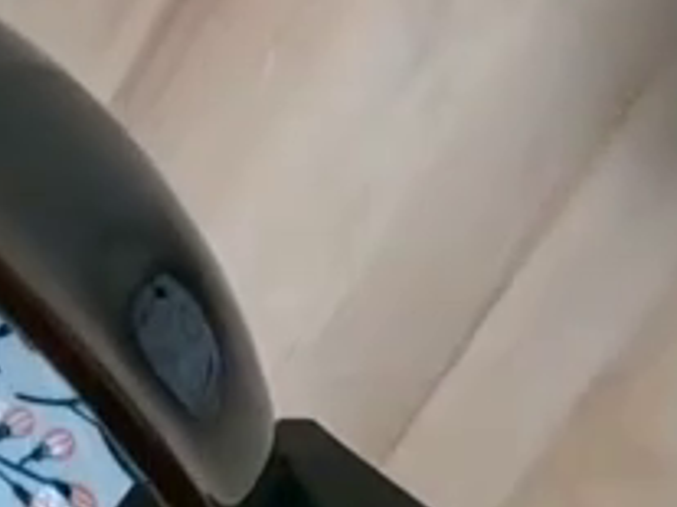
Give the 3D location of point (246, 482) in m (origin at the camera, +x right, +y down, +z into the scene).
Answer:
(-0.008, 0.020, 0.091)

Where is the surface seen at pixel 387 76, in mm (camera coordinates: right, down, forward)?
(13, -51, 315)

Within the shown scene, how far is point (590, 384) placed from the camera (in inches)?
14.50

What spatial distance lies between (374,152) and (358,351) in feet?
0.21

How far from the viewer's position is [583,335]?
0.36 m

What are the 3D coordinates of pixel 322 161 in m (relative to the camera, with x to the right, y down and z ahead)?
(-0.006, -0.027, 0.319)

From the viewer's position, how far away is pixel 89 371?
0.07 m

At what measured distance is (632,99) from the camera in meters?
0.34

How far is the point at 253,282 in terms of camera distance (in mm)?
326

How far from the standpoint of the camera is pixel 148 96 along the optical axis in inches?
11.78

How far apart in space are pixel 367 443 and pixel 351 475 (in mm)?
267

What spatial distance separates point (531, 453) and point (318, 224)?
0.11 meters

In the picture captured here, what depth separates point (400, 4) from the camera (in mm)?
309

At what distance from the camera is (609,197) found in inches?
13.63

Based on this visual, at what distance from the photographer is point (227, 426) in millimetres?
88
